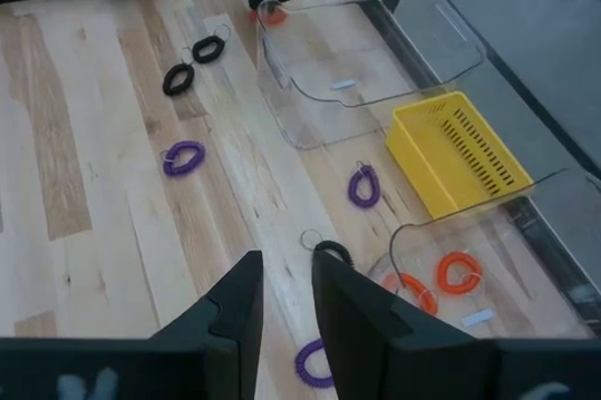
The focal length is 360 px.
Range to the orange spring keychain near 419,289? Don't use digits. Answer: Four hundred millimetres.
gripper aperture needed for the orange-red spring keychain near 456,256? Don't use digits. Answer: Fifty-two millimetres.
What gripper opening do I need for the purple keychain near 174,171? Don't use digits. Answer: Forty-eight millimetres.
Could you tell me how far apart the orange-red spring keychain near 456,256 and the orange spring keychain near 419,289 really are? Don't use digits. Answer: Sixty-five millimetres.
